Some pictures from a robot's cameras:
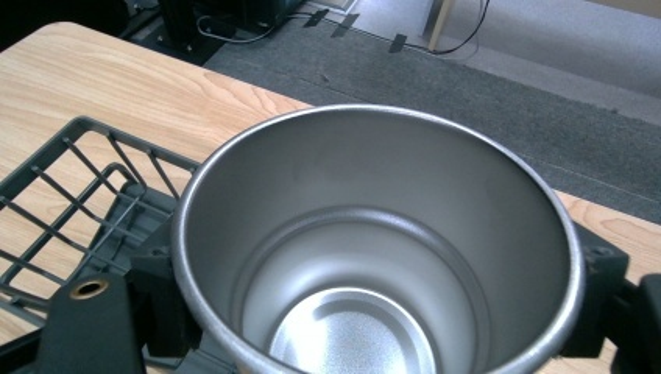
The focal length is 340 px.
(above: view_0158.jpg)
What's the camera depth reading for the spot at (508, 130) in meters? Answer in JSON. {"value_m": 1.22}
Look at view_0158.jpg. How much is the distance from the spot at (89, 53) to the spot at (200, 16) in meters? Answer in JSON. {"value_m": 1.29}
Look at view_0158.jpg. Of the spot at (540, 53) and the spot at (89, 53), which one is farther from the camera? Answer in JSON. {"value": "spot at (540, 53)"}
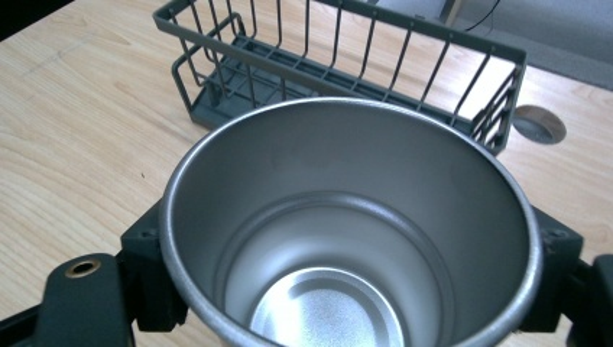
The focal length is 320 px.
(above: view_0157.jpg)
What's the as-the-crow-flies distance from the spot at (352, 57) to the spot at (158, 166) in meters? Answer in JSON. {"value_m": 0.23}
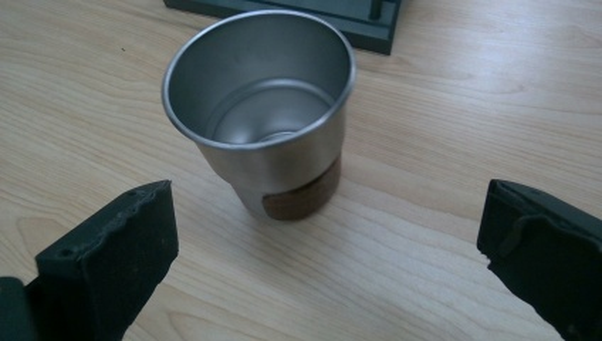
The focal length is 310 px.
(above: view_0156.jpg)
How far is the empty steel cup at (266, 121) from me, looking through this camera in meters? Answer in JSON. {"value_m": 0.18}
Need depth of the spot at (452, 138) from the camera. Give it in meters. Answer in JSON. {"value_m": 0.20}
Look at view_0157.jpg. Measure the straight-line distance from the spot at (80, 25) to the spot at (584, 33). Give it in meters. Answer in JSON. {"value_m": 1.94}
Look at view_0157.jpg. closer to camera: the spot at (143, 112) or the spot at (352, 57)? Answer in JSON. {"value": "spot at (143, 112)"}
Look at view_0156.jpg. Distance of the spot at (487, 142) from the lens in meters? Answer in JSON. {"value_m": 0.19}
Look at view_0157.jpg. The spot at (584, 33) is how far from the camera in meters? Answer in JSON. {"value_m": 1.44}
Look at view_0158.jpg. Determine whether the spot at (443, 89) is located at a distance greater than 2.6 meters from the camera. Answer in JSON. {"value": false}
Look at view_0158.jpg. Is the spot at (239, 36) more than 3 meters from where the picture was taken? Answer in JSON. {"value": false}
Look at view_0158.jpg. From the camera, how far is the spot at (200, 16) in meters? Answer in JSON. {"value_m": 1.47}
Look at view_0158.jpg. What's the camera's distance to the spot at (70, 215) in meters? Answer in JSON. {"value_m": 0.20}
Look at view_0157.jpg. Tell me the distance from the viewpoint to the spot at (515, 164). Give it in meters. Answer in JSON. {"value_m": 0.27}
